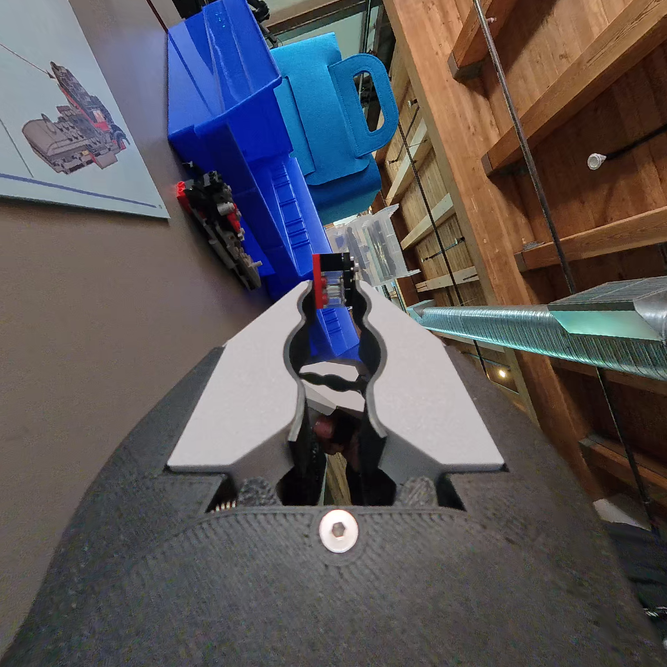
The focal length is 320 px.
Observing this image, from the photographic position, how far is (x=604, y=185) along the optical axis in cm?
261.6

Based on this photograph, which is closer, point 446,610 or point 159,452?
point 446,610

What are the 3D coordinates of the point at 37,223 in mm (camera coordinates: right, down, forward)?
(-96, -36, 102)

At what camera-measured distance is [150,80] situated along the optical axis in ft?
0.84

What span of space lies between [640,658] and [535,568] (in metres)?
0.01

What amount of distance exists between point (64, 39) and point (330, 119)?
548mm

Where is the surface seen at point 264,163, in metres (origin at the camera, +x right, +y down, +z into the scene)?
(-0.117, -0.294, 0.532)

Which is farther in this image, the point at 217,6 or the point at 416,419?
the point at 217,6

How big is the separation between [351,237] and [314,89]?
128.0 centimetres

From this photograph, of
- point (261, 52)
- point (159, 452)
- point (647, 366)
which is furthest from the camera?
point (647, 366)

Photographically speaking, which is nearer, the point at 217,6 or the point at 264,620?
the point at 264,620

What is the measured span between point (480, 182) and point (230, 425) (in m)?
4.42

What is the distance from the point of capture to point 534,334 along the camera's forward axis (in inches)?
110.64

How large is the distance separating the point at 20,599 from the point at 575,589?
0.344 ft

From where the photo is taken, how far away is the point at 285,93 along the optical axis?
1.963ft

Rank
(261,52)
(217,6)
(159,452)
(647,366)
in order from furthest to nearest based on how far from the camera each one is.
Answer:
(647,366), (217,6), (261,52), (159,452)

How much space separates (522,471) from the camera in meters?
0.06

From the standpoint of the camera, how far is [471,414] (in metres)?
0.07

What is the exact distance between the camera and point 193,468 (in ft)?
0.21

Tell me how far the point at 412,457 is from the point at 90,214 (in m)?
0.15

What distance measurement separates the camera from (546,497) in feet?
0.20

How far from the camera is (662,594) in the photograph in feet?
0.89

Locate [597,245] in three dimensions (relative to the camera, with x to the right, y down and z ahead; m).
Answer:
(2.221, -0.742, 2.586)
